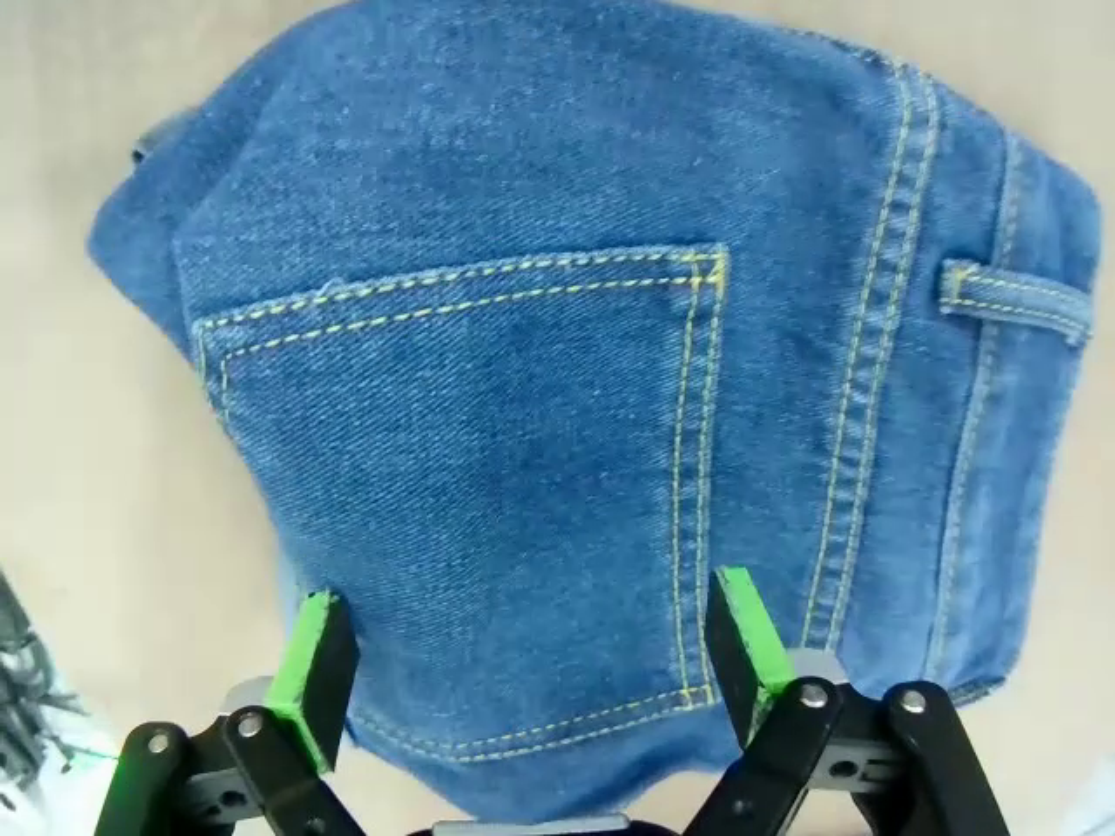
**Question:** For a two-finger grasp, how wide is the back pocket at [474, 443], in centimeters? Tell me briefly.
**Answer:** Somewhere near 10.0cm.

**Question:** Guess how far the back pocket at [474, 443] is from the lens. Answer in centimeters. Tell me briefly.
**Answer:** 12.6cm.

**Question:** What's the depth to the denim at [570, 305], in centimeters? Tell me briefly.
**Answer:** 12.5cm from the camera.

